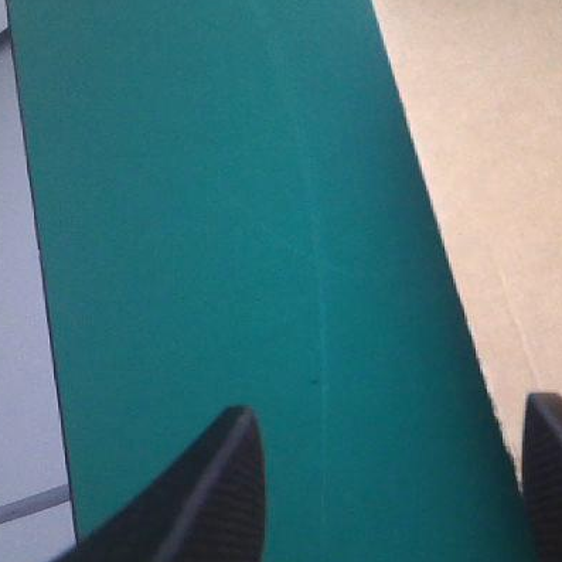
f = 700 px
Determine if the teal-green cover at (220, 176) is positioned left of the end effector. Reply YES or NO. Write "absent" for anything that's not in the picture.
YES
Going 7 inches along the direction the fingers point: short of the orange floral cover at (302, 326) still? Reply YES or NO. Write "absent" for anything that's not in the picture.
absent
